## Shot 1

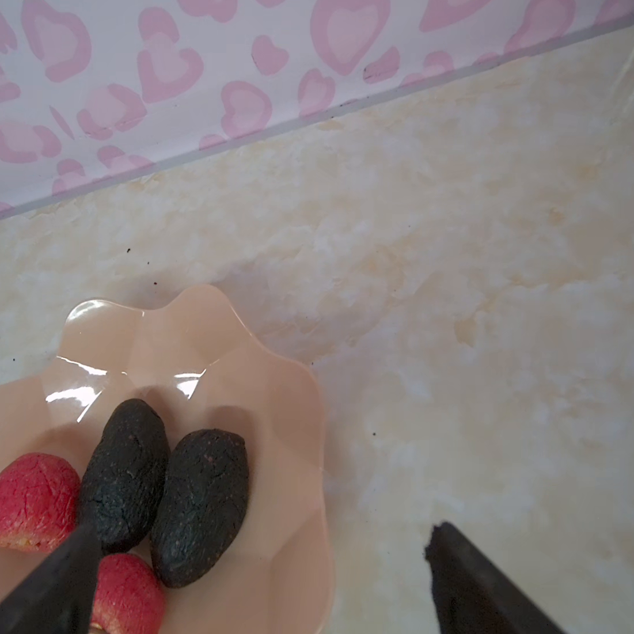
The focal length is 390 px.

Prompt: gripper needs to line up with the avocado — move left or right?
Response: Left.

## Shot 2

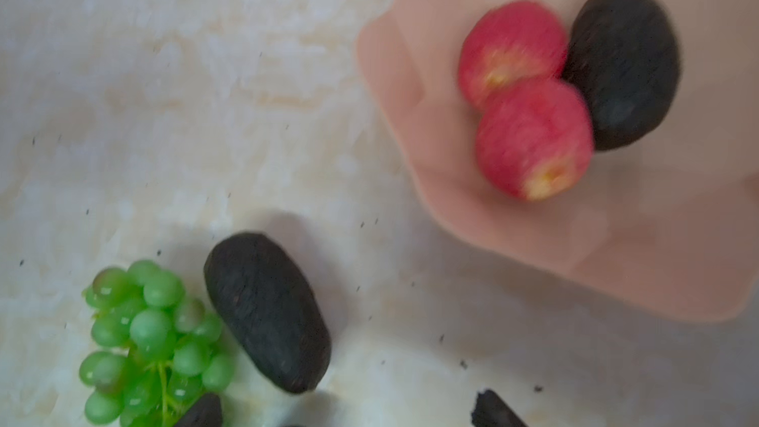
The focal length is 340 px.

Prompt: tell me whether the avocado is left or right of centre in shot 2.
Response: Right.

